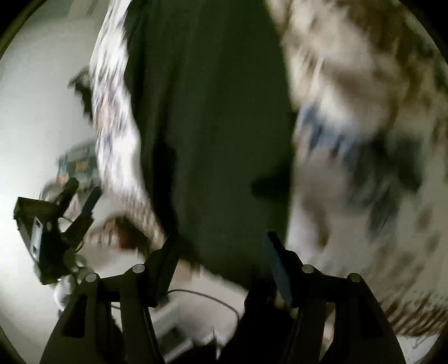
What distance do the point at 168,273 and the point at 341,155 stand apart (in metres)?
0.120

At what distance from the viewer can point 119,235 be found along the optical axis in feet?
5.478

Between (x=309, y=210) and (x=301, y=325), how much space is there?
82 mm

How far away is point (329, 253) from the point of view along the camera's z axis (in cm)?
10.5

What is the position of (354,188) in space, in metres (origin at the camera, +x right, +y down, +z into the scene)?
(0.077, -0.001, 0.080)

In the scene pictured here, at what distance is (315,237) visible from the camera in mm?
111

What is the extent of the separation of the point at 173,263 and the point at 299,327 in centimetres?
7.8

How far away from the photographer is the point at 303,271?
0.073 metres

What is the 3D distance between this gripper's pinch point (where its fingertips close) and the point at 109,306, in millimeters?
95

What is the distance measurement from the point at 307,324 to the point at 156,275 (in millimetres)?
70

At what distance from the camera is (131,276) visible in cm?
6.6

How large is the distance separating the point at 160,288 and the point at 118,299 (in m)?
0.023

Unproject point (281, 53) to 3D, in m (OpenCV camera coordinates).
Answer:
(0.038, -0.089, 0.081)

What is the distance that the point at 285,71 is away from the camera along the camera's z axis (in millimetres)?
87

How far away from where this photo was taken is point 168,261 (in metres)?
0.088

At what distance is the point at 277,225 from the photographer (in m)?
0.136

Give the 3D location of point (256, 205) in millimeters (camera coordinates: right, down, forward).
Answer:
(29, 14, 146)

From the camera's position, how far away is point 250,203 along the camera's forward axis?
0.149 m
